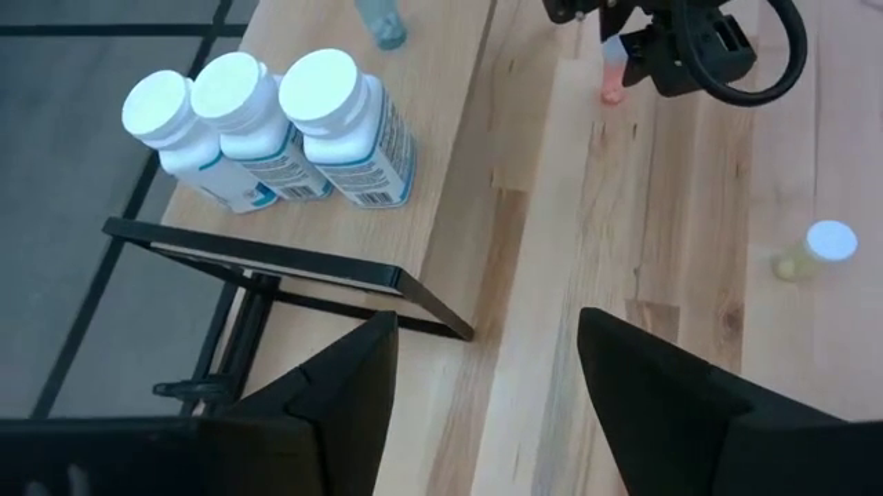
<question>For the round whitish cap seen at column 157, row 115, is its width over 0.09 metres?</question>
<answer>Nope</answer>
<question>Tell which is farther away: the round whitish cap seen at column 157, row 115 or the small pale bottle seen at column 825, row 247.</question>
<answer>The small pale bottle</answer>
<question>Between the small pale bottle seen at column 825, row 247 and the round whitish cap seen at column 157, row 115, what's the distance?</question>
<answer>0.391 metres</answer>
